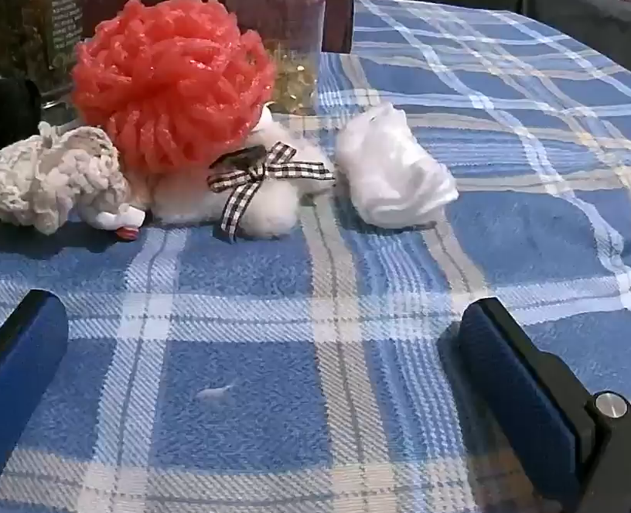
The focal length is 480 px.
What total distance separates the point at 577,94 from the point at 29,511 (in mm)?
352

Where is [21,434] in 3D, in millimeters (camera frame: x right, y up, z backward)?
(-56, -39, -78)

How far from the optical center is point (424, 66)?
0.286m

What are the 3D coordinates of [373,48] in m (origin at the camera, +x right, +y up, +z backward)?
(0.043, 0.143, -0.309)

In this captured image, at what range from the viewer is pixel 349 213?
0.156 metres

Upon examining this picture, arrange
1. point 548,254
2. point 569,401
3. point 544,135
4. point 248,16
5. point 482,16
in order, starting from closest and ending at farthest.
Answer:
point 569,401 < point 548,254 < point 248,16 < point 544,135 < point 482,16

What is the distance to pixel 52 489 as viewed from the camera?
2.94 inches

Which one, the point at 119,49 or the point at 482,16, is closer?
the point at 119,49

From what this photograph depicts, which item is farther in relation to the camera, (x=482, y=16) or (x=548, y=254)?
(x=482, y=16)

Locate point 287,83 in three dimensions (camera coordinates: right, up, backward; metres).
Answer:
(-0.012, 0.075, -0.199)

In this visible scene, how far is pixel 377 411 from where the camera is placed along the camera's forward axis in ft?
0.330

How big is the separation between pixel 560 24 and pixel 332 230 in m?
0.816

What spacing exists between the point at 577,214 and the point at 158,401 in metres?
0.154

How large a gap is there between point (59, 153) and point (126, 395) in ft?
0.212

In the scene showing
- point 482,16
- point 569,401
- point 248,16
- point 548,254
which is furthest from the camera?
point 482,16

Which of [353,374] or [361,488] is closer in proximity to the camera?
[361,488]

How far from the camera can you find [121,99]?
0.120 meters

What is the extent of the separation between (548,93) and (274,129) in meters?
0.214

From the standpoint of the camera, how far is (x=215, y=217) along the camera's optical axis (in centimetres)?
14.4

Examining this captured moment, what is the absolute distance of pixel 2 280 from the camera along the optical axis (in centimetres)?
10.9

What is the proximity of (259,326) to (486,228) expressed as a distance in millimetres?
85

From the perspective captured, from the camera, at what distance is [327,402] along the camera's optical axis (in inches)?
3.98

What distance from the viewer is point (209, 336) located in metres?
0.111
